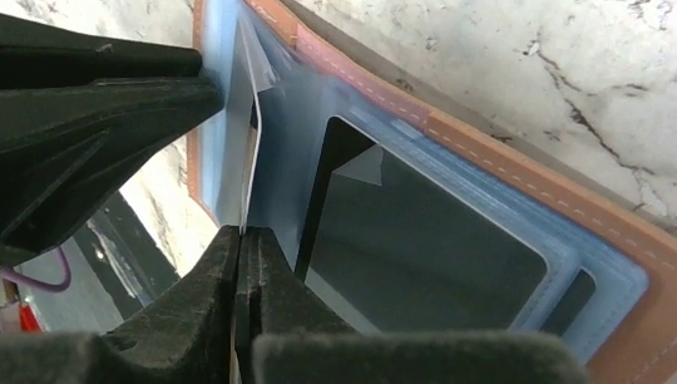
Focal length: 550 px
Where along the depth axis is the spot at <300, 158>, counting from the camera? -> 152 millimetres
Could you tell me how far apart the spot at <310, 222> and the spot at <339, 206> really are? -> 15 millimetres
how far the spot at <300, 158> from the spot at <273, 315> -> 74 millimetres
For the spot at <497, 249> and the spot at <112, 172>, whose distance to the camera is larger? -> the spot at <112, 172>
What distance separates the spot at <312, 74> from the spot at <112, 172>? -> 77 millimetres
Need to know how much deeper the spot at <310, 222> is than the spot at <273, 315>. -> 72 millimetres
